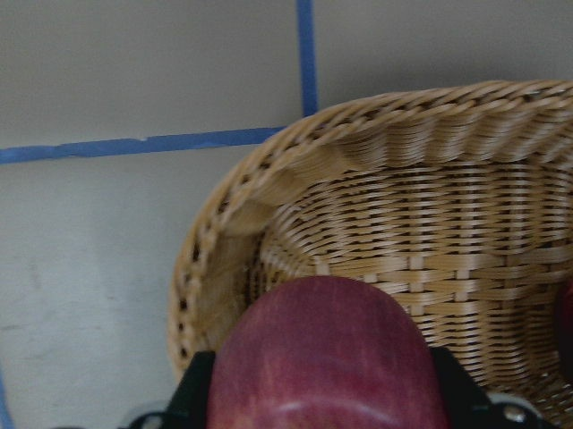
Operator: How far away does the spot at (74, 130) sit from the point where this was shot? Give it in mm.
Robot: Approximately 264 millimetres
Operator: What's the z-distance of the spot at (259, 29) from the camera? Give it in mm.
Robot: Approximately 256 millimetres
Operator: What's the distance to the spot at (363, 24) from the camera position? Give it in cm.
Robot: Approximately 26 centimetres
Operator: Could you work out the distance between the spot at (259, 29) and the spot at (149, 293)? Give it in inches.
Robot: Approximately 7 inches
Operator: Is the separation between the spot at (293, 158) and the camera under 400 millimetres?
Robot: Yes
